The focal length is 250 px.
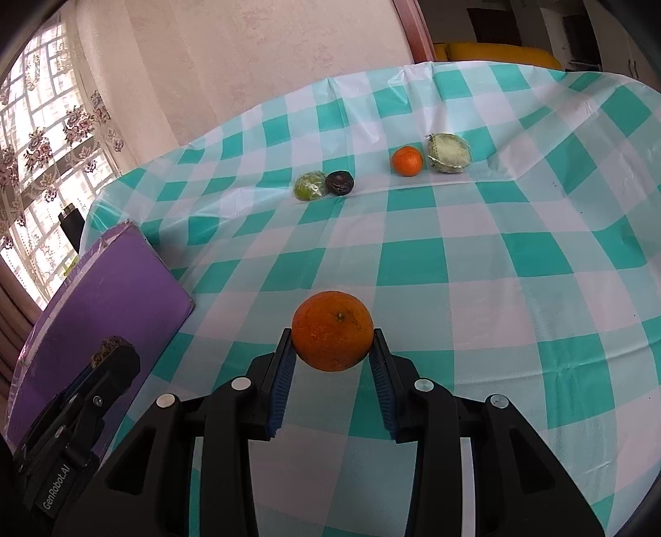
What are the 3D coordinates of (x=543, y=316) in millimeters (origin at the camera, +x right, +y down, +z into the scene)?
(142, 29, 126)

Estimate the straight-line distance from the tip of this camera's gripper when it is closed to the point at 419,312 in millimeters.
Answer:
72

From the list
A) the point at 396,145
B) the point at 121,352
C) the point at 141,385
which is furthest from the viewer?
the point at 396,145

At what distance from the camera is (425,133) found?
0.34 meters

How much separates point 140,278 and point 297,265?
0.16m

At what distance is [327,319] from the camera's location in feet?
0.34

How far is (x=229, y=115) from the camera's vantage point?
817 mm

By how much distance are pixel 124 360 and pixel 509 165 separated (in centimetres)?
42.0

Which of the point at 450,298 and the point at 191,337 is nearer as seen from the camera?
the point at 450,298

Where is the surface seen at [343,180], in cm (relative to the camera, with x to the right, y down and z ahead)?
(1.5, -12.9, 33.2)

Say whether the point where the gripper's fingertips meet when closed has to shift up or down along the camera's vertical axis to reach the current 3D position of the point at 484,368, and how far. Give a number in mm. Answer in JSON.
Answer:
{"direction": "down", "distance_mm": 18}

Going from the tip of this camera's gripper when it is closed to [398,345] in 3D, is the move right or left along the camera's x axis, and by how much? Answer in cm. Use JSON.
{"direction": "right", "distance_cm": 4.1}

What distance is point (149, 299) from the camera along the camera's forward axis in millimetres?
204

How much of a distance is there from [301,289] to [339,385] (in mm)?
99

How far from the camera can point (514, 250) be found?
174 mm

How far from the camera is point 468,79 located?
274mm

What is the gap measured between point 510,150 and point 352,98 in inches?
10.66

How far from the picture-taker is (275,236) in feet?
1.03

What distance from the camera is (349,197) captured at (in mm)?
328

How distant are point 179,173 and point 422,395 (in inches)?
23.02

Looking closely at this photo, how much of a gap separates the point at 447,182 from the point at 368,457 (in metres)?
0.31

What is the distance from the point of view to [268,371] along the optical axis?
86mm

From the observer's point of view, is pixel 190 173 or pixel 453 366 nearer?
pixel 453 366

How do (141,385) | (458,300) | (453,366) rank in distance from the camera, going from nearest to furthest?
(453,366)
(458,300)
(141,385)

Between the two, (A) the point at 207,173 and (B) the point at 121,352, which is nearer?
(B) the point at 121,352

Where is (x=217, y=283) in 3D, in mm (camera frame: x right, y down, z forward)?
(-135, 11, 278)

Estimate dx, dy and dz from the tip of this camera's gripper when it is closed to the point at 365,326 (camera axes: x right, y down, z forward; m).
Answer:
(0.013, -0.014, -0.022)
